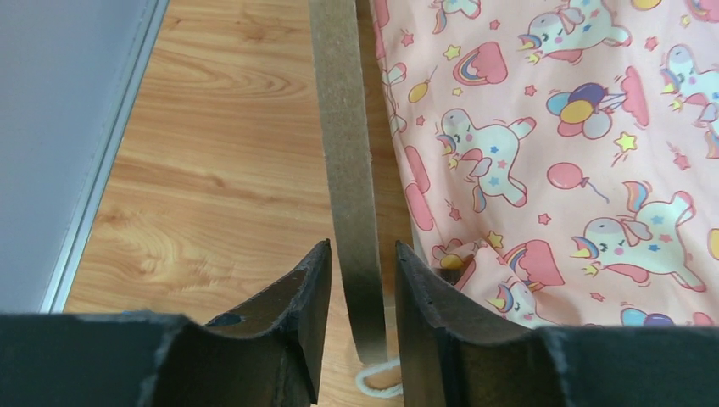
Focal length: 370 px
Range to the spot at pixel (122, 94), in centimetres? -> 42.3 centimetres.
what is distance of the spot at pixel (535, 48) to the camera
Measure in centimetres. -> 21.1 centimetres.
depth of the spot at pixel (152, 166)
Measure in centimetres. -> 36.5 centimetres.
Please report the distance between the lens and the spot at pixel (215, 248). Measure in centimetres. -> 34.4 centimetres.
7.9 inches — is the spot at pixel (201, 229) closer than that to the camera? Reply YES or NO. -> NO.
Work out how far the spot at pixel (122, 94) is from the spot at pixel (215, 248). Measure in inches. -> 9.3 inches.
